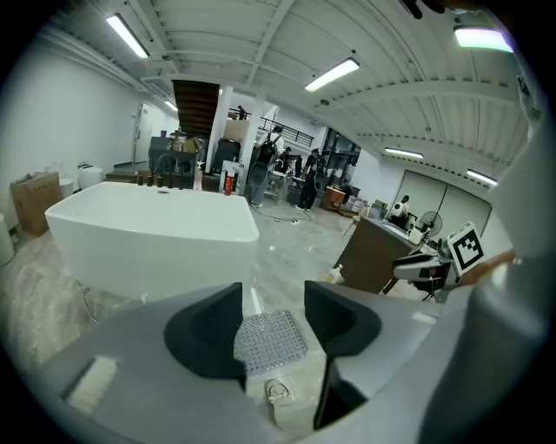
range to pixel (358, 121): 273.9 centimeters.
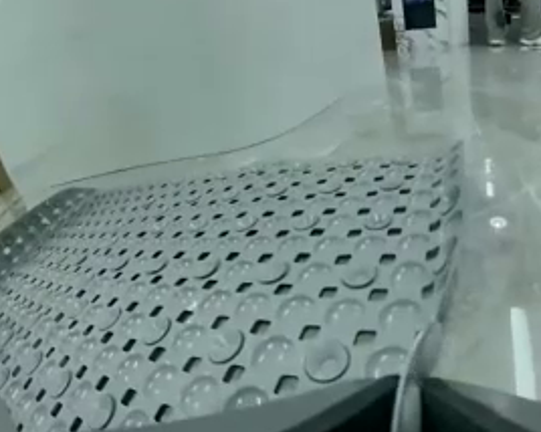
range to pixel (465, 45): 208.8 centimeters.
